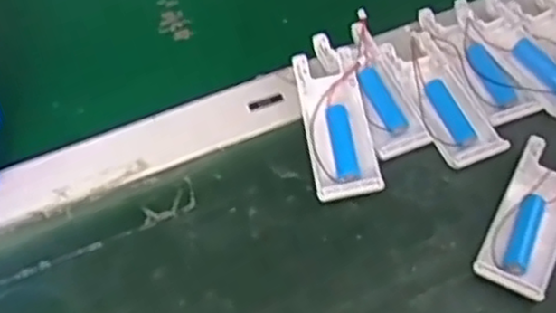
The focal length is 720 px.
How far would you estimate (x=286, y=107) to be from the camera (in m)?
0.468

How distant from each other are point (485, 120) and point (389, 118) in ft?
0.207

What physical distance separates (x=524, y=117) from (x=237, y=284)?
214 millimetres

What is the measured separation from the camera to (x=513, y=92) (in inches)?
18.18

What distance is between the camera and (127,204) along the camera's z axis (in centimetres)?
43.2

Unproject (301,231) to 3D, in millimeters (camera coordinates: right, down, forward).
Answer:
(14, 43, 422)

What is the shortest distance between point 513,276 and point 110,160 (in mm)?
244

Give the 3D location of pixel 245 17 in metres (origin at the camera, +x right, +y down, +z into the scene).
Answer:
(-0.054, -0.234, 1.210)

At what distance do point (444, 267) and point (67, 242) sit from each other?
212 millimetres

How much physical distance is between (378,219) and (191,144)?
12.6cm

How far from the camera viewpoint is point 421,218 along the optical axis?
427 millimetres

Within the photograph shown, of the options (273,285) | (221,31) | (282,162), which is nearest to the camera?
(273,285)

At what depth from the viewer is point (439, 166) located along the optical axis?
44.5 cm

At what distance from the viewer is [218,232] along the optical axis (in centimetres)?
42.3

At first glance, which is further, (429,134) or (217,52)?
(217,52)

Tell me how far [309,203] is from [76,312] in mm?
141

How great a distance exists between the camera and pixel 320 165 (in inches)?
17.35

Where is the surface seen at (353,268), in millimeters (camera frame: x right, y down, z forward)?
(43, 63, 409)

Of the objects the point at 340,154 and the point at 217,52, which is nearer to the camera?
the point at 340,154

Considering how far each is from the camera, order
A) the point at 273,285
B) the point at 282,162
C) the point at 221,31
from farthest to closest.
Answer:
1. the point at 221,31
2. the point at 282,162
3. the point at 273,285

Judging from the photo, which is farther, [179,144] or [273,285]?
[179,144]

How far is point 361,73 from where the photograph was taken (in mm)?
472

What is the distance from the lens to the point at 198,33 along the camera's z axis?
1.212 m
